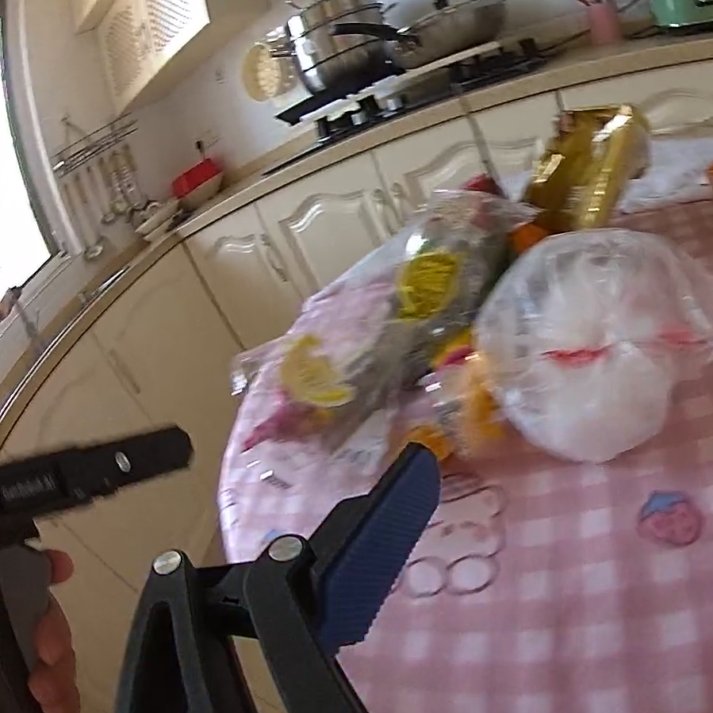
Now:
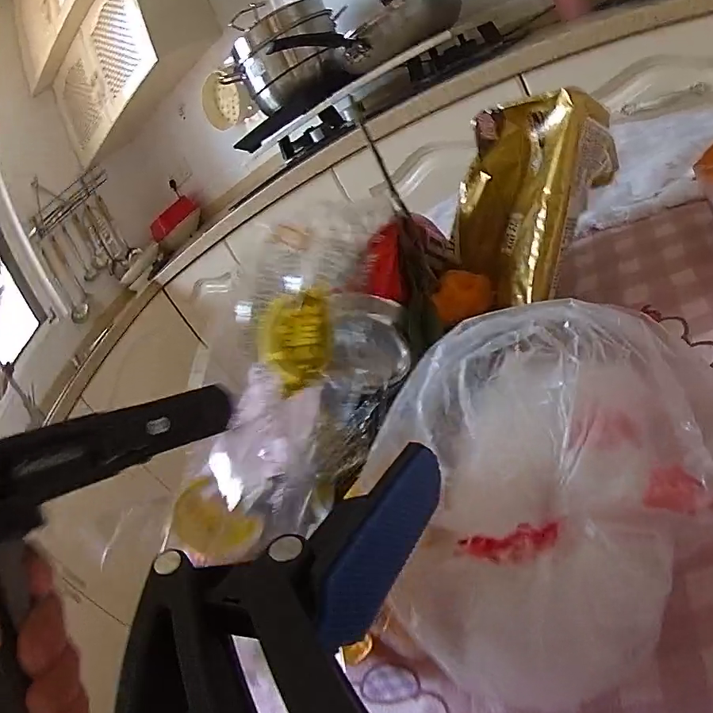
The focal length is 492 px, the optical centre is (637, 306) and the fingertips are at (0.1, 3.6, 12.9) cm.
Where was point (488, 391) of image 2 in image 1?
[566, 273]
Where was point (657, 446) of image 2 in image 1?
[669, 309]
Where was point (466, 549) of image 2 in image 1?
[546, 357]
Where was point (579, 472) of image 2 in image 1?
[621, 318]
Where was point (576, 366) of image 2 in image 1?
[624, 262]
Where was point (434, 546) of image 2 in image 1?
[524, 355]
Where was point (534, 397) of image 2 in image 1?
[594, 277]
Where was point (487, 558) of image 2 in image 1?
[560, 363]
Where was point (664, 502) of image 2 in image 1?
[671, 338]
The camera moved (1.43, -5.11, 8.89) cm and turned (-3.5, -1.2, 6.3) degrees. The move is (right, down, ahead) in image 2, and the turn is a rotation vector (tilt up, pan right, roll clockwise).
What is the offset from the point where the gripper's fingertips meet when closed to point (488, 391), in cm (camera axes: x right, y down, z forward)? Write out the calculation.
Same point in image 1: (566, 273)
Lens distortion: small
Corrected for the turn = (566, 273) rotated by (3.5, 1.2, -6.3) degrees = (571, 250)
Parallax in y = 250 - 391 = -141 px
Pixels from centre = 250 - 306 = -56 px
Depth = (focal length * move down - pixels from centre * move ahead) / parallax = (492 * (-5.11) - (-56) * 8.89) / (-141) = (-2514.12 - (-497.84)) / (-141) = -2016.28 / (-141) = 14.3 cm
Right of the camera ~ -4.5 cm
Down from the camera ~ 2.6 cm
From the fingertips = (right, down, depth) - fingertips = (-4.5, 2.6, 14.3) - (0.1, 3.6, 12.9) = (-4.6, -1.0, 1.4) cm
Would closing now pinch that exact spot? no
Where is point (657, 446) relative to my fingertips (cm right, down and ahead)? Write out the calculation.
Same point in image 1: (669, 309)
Lens distortion: small
Corrected for the turn = (669, 309) rotated by (3.5, 1.2, -6.3) degrees = (678, 275)
Parallax in y = 275 - 446 = -171 px
Pixels from centre = 275 - 306 = -31 px
Depth = (focal length * move down - pixels from centre * move ahead) / parallax = (492 * (-5.11) - (-31) * 8.89) / (-171) = (-2514.12 - (-275.59)) / (-171) = -2238.53 / (-171) = 13.1 cm
Right of the camera = (x - centre x) * depth / focal length = (657 - 637) * 13.1 / 492 = 0.5 cm
Down from the camera = (y - centre y) * depth / focal length = (446 - 306) * 13.1 / 492 = 3.7 cm
From the fingertips = (right, down, depth) - fingertips = (0.5, 3.7, 13.1) - (0.1, 3.6, 12.9) = (0.4, 0.1, 0.2) cm
Would closing now pinch that exact spot? yes
